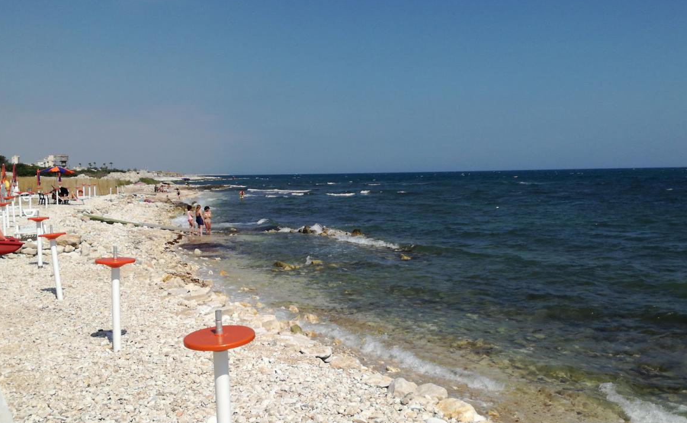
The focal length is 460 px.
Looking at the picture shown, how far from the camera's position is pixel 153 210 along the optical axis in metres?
35.9

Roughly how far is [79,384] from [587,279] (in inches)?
519

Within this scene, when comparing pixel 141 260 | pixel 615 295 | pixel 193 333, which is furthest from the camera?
pixel 141 260

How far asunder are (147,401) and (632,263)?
16.0 metres

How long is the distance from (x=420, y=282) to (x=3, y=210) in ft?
51.5

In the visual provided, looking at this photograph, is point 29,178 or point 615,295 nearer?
point 615,295

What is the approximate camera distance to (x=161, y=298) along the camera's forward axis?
399 inches

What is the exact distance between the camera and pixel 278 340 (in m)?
7.79

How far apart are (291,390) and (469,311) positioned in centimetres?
615

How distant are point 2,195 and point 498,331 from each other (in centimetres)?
1777

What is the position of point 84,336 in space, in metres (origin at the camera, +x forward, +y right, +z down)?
(7.16, -4.00, 1.93)

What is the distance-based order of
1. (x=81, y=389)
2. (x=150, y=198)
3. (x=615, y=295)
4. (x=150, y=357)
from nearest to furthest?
(x=81, y=389), (x=150, y=357), (x=615, y=295), (x=150, y=198)

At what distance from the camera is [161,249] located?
18.4 meters

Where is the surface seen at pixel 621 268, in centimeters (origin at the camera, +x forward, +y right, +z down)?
(1495, 924, 188)

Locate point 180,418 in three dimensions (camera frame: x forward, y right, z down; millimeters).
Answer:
(4837, -1706, 2168)

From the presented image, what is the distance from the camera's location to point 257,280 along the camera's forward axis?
550 inches

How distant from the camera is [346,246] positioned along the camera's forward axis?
20560mm

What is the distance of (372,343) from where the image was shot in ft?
28.3

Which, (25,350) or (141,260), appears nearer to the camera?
(25,350)

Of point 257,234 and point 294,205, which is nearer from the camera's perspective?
point 257,234

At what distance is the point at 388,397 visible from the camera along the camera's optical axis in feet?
18.9

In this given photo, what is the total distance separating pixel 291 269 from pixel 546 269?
28.1ft

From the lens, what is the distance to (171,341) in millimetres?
7141
